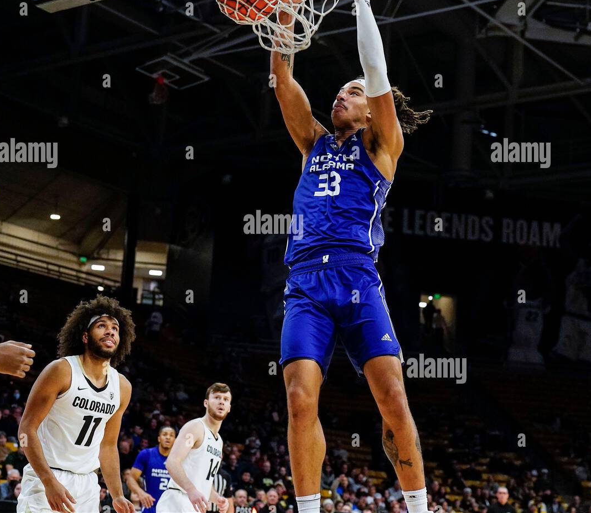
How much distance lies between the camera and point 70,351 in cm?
510

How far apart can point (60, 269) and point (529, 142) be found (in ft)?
47.3

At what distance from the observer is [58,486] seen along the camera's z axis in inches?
169

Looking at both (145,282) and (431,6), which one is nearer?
(431,6)

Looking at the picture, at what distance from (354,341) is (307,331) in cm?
23

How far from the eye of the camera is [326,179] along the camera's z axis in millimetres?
4218

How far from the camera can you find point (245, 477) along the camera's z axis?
42.7 ft

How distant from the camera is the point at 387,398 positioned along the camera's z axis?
3.72m

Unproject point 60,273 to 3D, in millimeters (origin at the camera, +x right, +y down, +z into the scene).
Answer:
(-6800, 505, 25152)

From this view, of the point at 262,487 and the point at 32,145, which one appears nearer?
the point at 262,487

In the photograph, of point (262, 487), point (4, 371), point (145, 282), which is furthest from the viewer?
point (145, 282)

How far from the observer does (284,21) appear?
15.5ft

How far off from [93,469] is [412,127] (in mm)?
2618

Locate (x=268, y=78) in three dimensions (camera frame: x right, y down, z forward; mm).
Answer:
(-560, -3634, 17828)

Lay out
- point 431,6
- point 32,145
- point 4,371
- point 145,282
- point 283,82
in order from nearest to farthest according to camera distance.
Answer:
point 4,371, point 283,82, point 431,6, point 32,145, point 145,282

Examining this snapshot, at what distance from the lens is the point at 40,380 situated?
15.4ft

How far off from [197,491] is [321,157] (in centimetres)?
281

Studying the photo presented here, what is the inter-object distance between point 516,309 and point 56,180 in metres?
13.1

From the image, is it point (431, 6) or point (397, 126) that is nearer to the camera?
point (397, 126)

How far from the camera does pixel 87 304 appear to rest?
5.18m

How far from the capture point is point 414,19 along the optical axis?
18.6 metres

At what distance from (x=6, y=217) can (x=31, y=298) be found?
5.63m

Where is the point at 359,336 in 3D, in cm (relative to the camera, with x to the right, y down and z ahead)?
(28, 35, 386)
